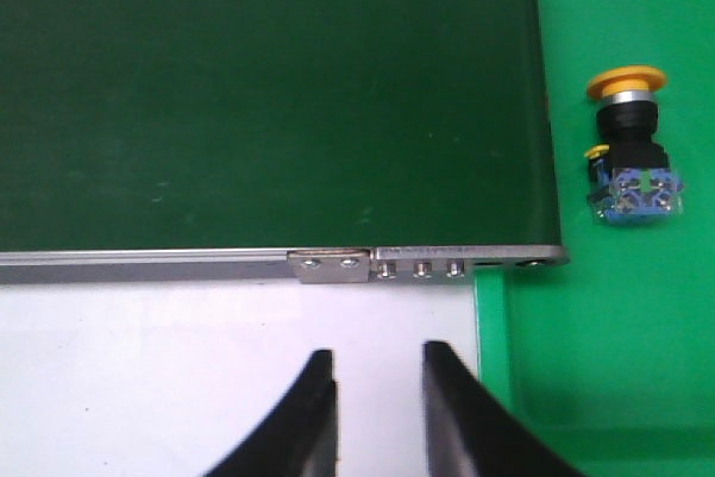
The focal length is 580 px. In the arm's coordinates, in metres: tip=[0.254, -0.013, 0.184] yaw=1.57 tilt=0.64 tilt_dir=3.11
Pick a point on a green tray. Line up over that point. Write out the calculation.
Green tray: pixel (622, 352)
Spot straight below the gripper: (384, 398)
Offset right in the image ≈ 0.119 m
Offset up in the image ≈ 0.019 m
Image right, in the arm's axes = (cos(yaw), sin(yaw)) = (cos(1.57), sin(1.57)) = (0.001, 1.000)
Image up, in the arm's axes = (-sin(yaw), cos(yaw)) = (-1.000, 0.001)
Move = offset right * image right + offset up * image up = 0.119 * (0.001, 1.000) + 0.019 * (-1.000, 0.001) = (-0.019, 0.119) m
Goal = tip + move = (0.254, -0.013) + (-0.019, 0.119) = (0.235, 0.106) m
Distance to move = sqrt((-0.019)^2 + 0.119^2) = 0.121 m
Lined up before the move (within 0.02 m)? 0.121 >= 0.02, so no
